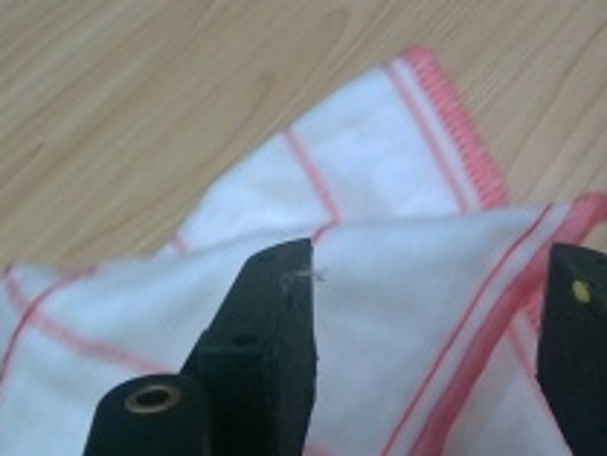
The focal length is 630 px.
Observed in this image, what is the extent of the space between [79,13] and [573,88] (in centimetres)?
22.8

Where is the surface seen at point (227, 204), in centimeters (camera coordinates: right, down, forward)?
(-2.1, -0.6, 18.8)

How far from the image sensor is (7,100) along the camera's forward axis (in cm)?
28.8

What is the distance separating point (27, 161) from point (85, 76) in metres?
0.046

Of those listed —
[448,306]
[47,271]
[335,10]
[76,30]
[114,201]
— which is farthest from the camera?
[76,30]

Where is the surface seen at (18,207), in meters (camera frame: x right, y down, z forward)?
(-0.104, -0.007, 0.244)

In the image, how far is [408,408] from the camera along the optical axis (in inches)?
5.62

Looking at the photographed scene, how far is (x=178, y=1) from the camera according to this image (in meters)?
0.294

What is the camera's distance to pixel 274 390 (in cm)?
7.6

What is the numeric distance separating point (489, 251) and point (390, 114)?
2.10 inches

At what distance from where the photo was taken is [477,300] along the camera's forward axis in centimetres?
15.1

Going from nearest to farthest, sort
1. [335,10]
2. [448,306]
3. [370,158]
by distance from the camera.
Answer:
[448,306] → [370,158] → [335,10]

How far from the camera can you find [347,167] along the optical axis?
0.598ft

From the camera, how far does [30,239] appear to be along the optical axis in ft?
0.761

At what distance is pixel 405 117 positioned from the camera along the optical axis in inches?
7.24

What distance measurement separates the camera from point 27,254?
22.8 cm

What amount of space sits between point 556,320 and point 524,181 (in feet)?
0.342

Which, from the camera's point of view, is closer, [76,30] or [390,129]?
[390,129]

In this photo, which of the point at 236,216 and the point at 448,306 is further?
the point at 236,216

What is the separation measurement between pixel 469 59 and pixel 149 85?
0.127 metres

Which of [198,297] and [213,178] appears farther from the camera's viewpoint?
[213,178]

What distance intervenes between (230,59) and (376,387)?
15.9 centimetres

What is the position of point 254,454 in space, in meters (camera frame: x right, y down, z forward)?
(-0.006, 0.028, 0.076)
